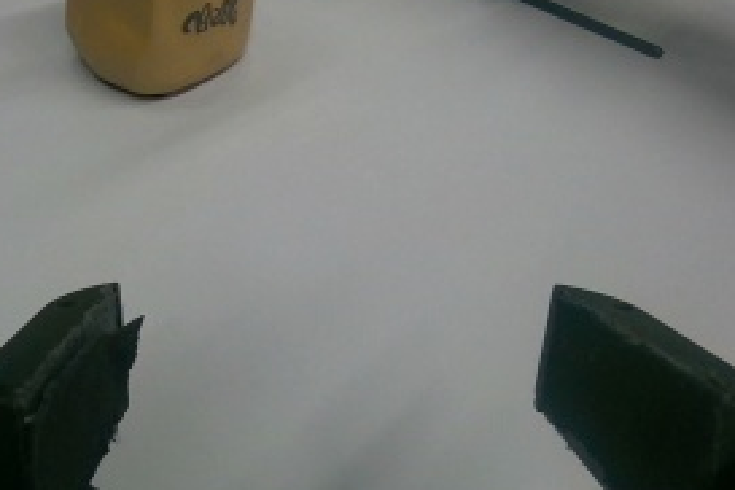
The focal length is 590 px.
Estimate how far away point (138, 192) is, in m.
0.224
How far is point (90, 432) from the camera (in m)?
0.082
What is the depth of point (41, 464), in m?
0.068
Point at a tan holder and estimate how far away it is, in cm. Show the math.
Position in the image: (160, 22)
Opposite edges: (68, 28), (249, 28)
Size in the image = 249 - 68 = 181 px
True size ~ 7.8 cm
Depth = focal length * true size / size in the image = 590 * 7.8 / 181 = 25.4 cm
